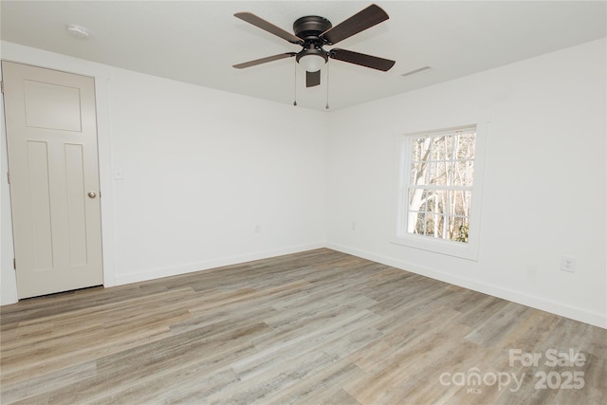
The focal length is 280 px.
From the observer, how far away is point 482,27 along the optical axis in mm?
2168

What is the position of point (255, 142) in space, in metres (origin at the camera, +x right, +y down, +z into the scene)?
(-0.71, -0.89, 4.15)

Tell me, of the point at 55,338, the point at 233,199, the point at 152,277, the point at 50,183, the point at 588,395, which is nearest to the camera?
the point at 588,395

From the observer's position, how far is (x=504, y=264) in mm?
2928

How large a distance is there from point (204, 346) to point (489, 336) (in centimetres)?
220

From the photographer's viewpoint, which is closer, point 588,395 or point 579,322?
point 588,395

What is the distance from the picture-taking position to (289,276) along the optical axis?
353cm

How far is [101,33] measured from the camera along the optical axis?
232 cm

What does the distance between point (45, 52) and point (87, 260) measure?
209 centimetres

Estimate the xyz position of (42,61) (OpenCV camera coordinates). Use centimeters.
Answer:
(-249, -134, 267)

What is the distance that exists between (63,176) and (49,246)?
712 millimetres

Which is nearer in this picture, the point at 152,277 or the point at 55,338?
the point at 55,338

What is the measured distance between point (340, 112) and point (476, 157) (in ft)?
7.62

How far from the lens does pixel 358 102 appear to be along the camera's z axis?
4.28 metres

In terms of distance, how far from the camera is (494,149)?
296cm

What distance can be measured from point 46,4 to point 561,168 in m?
4.31

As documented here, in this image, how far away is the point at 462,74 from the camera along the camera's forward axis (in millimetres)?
3105

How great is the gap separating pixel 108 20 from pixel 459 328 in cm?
369

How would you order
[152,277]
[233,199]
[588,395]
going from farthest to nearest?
[233,199] > [152,277] > [588,395]

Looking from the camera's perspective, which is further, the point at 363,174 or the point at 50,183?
the point at 363,174

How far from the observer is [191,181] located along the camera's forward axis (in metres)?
3.62

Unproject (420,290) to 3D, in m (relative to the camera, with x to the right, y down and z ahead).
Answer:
(1.30, 0.98, 3.12)

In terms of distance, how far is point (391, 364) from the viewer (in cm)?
186
